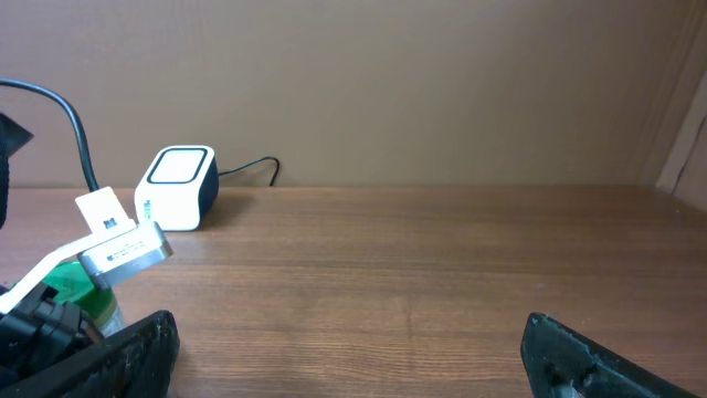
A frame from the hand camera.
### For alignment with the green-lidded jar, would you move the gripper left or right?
left

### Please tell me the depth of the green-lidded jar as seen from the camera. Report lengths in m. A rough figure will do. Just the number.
0.28

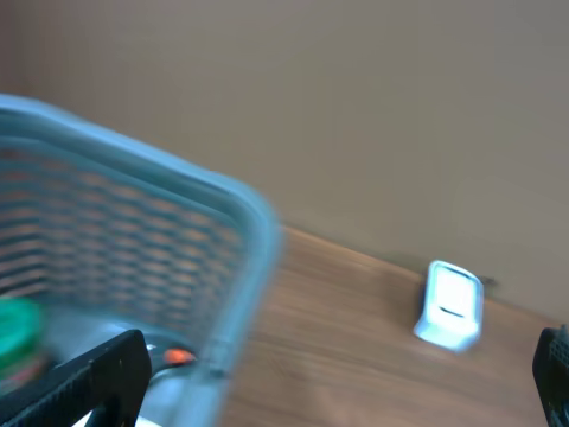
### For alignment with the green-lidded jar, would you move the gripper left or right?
left

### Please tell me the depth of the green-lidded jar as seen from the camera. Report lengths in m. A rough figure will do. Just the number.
0.34

